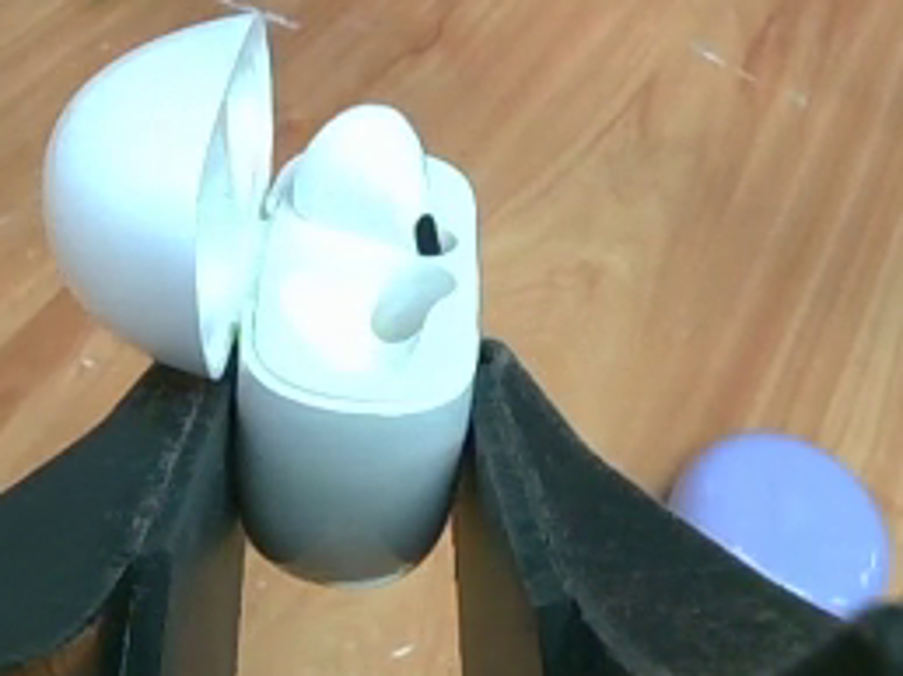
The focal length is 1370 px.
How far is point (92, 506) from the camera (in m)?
0.093
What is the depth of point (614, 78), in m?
0.417
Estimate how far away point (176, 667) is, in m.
0.090
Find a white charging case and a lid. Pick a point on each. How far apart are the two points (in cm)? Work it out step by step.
White charging case: at (302, 278), depth ~ 11.9 cm
Lid: at (162, 148), depth ~ 11.1 cm
Offset across the image ~ 1.6 cm
Depth offset = 11.9 - 11.1 = 0.8 cm
Distance = sqrt(offset across the image**2 + depth offset**2) = sqrt(1.6**2 + 0.8**2) = 1.8 cm
